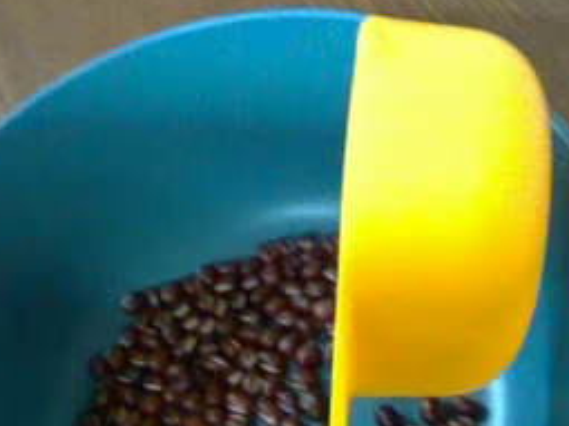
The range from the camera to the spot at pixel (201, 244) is 22.8 cm.
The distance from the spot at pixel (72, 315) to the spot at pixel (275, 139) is 7.8 cm.
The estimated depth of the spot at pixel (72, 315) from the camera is 21.6 cm.
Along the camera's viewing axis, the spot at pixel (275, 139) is 21.1 cm out.
